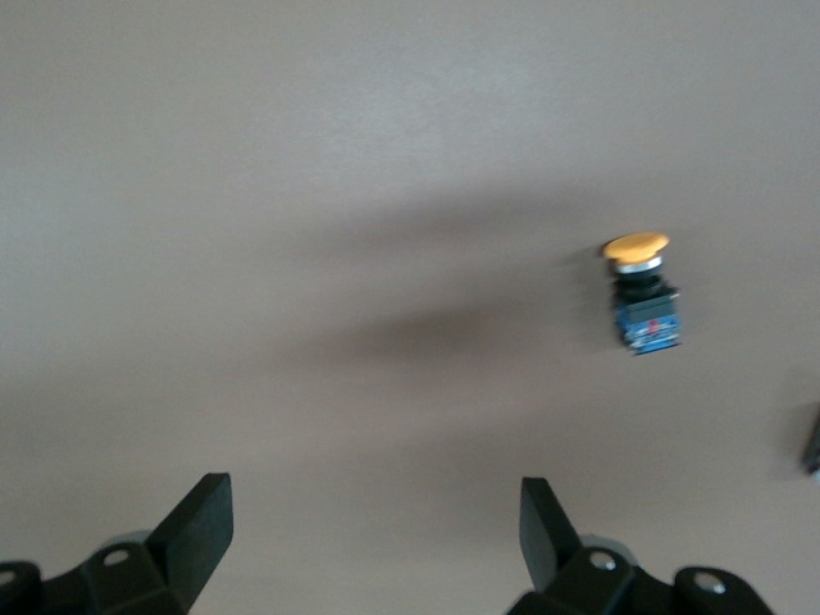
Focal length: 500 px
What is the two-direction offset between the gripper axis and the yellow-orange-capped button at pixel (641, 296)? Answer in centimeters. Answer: 16.9 centimeters right, 4.8 centimeters up
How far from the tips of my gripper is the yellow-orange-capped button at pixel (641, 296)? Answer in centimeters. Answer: 25.2 centimeters
